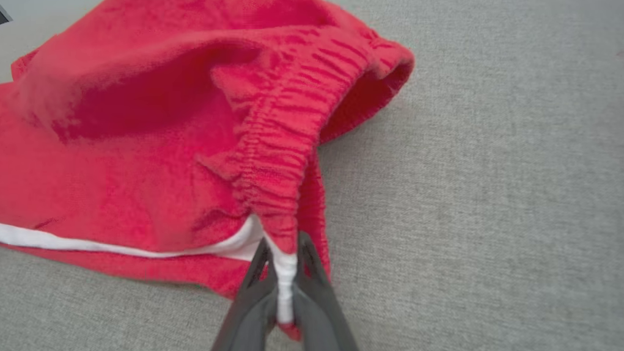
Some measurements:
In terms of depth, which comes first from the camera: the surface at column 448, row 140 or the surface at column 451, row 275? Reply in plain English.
Should be the surface at column 451, row 275.
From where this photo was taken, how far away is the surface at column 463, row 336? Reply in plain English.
About 0.105 m from the camera.
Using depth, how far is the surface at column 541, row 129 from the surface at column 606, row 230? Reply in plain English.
About 0.052 m, straight-line.
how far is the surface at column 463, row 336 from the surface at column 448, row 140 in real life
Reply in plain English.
About 0.086 m, straight-line.
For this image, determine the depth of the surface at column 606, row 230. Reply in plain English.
Close to 0.121 m.
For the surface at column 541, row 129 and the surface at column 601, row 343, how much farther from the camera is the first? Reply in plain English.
Around 0.050 m deeper.
